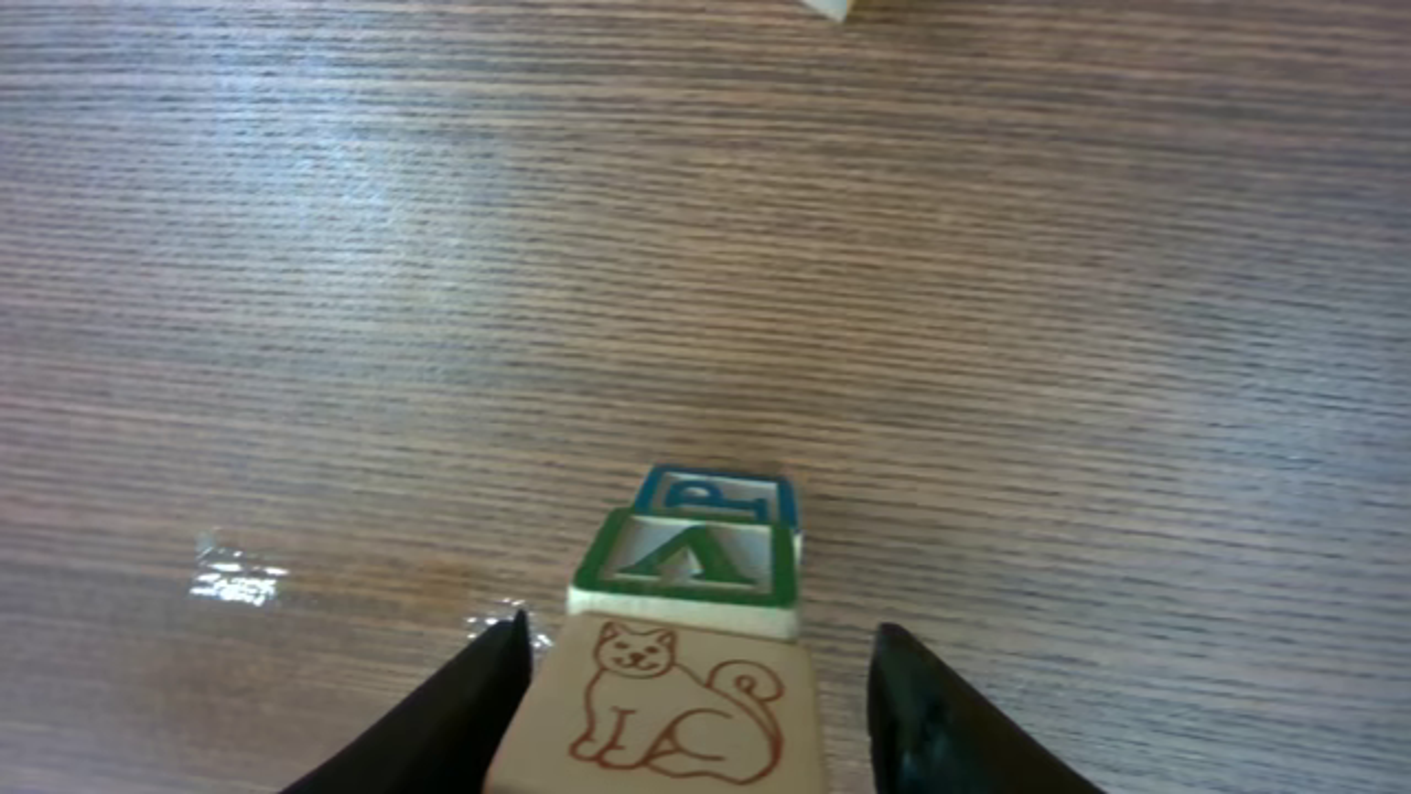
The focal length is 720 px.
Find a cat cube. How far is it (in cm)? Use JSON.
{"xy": [669, 706], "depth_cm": 7.6}
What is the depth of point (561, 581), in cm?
15.5
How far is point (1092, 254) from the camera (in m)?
0.132
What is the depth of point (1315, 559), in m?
0.139
